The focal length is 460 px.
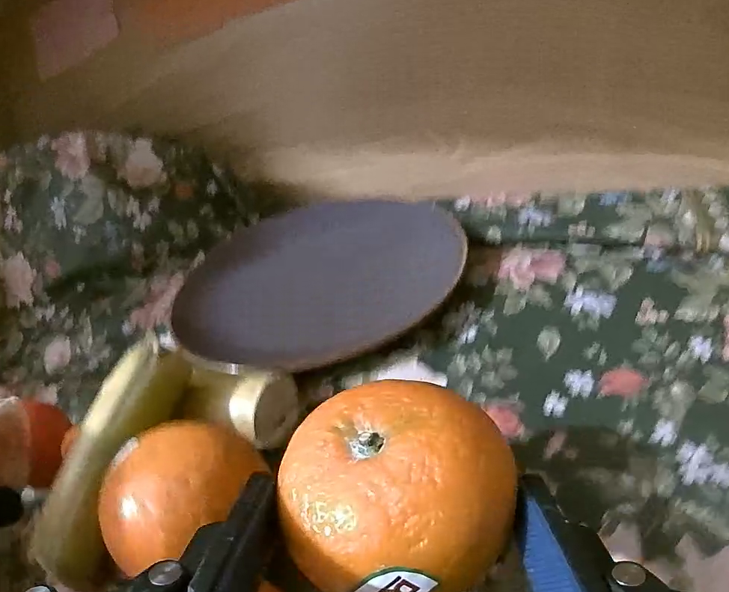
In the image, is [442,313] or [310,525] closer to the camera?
[310,525]

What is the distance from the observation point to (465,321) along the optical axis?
0.245 m

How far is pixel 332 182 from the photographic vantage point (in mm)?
412

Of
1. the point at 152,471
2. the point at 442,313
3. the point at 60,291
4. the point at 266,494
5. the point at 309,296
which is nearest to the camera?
the point at 266,494

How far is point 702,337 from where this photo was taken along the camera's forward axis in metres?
0.194

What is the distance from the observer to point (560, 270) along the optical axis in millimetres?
264

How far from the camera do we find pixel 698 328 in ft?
0.655

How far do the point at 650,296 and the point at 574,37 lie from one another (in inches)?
7.98

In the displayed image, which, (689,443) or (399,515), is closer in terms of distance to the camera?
(399,515)

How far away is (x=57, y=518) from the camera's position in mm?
137

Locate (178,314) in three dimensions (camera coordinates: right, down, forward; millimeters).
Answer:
(-119, 9, 280)

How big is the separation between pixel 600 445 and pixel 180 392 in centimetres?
17.5

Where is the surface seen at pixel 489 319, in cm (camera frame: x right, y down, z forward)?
(6.6, 1.2, 24.1)

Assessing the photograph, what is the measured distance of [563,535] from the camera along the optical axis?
0.076 meters

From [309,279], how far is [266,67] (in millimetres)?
205

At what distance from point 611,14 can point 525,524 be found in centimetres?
34.4

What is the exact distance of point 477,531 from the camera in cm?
8.4

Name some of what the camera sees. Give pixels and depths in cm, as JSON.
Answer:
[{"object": "purple plate", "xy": [324, 283], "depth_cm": 29.9}, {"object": "dark floral cloth", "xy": [668, 399], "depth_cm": 16.9}]
